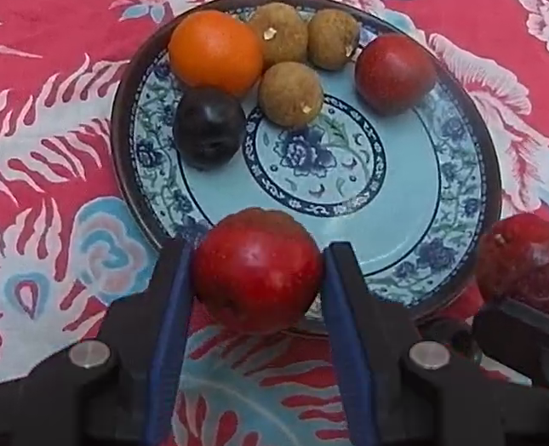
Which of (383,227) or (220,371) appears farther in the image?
(383,227)

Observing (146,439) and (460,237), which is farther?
(460,237)

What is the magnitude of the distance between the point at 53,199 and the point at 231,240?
83 millimetres

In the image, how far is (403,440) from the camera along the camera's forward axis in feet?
0.24

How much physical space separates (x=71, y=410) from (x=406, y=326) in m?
0.06

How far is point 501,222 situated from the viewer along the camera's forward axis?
0.429 ft

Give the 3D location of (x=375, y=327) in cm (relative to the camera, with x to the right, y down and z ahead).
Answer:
(1.8, 1.9, 9.3)

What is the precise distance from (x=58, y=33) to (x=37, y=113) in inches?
1.68

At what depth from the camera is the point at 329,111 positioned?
0.674 ft

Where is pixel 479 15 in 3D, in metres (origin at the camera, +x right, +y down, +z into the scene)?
(0.121, -0.115, 0.269)

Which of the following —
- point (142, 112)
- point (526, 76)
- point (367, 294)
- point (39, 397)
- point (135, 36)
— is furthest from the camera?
point (526, 76)

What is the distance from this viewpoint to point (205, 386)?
15.1cm

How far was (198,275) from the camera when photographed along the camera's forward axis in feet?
0.38

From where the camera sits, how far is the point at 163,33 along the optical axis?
0.19 meters

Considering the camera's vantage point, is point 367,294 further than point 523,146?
No

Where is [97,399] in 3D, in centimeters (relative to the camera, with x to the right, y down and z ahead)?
(-2.7, 2.9, 7.7)

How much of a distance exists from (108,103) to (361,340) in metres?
0.14

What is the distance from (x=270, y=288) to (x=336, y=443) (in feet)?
0.24

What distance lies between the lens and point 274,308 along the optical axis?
11.3cm

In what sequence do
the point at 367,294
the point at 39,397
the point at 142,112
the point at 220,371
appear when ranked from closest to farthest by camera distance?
1. the point at 39,397
2. the point at 367,294
3. the point at 220,371
4. the point at 142,112

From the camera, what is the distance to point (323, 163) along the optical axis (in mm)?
193

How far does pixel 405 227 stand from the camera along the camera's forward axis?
189mm

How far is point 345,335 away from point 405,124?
0.447ft
